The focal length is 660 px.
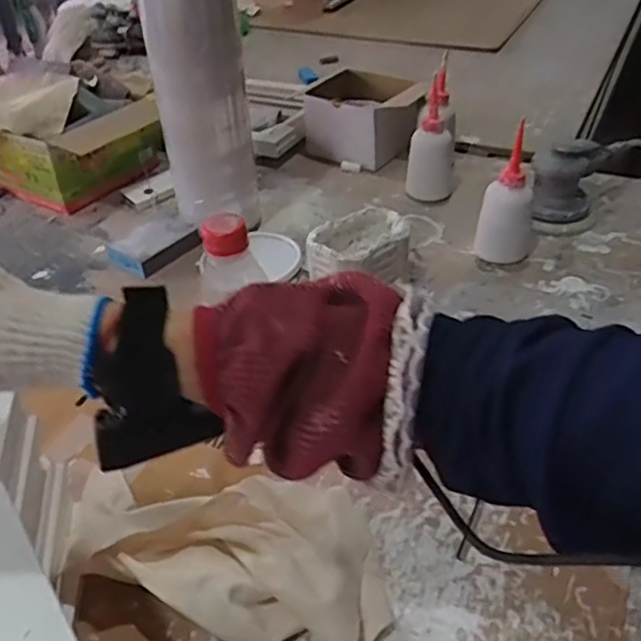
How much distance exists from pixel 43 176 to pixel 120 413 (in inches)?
26.54

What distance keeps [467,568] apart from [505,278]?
0.396m

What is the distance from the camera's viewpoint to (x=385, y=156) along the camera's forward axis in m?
0.986

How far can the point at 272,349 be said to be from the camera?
0.301m

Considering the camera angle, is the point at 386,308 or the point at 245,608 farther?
the point at 245,608

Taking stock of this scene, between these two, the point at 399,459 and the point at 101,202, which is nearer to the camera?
the point at 399,459

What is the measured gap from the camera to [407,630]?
463 millimetres

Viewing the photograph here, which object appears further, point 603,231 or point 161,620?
point 603,231

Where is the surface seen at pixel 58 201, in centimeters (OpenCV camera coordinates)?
(-36.8, -16.7, 92.4)

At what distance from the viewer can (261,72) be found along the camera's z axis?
1.551m

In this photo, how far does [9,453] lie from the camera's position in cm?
44.3

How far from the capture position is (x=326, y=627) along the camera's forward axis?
43.5 cm

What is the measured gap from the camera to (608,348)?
270 millimetres

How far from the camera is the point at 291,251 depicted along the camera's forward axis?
84.2 cm

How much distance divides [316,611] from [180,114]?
0.583 metres

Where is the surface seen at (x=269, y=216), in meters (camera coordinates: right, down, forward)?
(-0.070, -0.145, 0.914)

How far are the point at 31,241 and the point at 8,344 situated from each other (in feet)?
2.084

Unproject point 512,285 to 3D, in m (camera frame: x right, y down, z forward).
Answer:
(0.229, -0.042, 0.783)

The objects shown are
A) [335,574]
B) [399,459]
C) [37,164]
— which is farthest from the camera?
[37,164]

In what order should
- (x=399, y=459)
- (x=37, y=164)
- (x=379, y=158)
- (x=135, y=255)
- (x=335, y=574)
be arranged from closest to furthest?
(x=399, y=459), (x=335, y=574), (x=135, y=255), (x=37, y=164), (x=379, y=158)

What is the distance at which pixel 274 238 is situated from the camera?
86.4 cm

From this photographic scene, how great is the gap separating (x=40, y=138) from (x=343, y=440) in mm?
773

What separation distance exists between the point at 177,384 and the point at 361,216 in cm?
46.7
